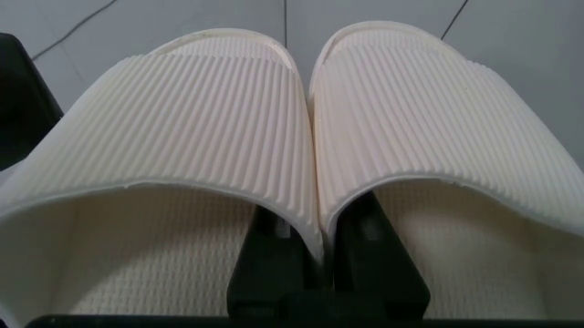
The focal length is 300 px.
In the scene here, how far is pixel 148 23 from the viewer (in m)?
0.914

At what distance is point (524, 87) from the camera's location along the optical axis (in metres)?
0.376

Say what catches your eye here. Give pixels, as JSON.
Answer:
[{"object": "white slippers", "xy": [219, 108]}]
